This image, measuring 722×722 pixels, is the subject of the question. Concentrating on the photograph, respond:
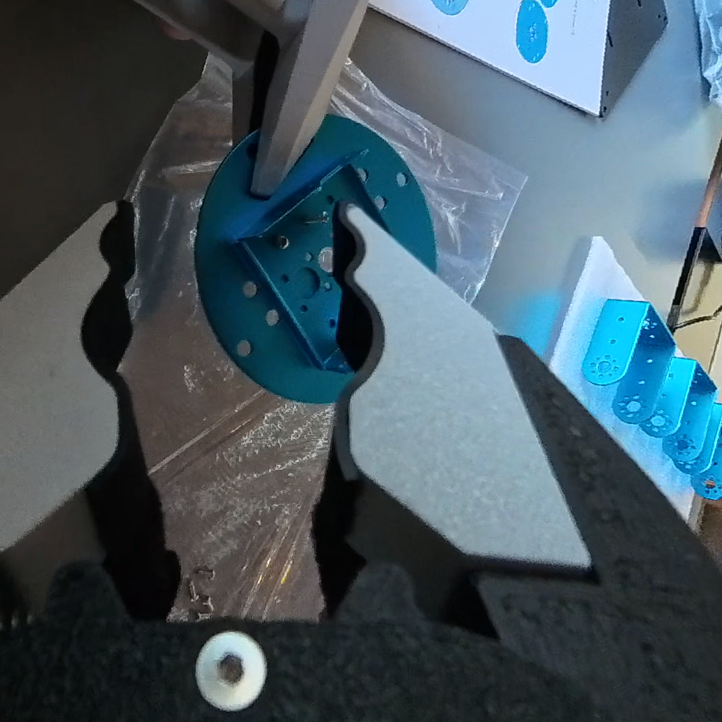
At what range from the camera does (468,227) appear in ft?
0.955

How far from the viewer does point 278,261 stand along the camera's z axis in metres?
0.148

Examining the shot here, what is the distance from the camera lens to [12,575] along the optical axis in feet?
0.197

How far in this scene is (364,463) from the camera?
76mm

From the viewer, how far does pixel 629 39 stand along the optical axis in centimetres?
42.5

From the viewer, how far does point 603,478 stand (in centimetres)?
8.1

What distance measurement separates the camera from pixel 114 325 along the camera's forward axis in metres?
0.096

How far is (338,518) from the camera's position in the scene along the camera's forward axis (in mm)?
82

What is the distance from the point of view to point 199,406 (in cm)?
21.7
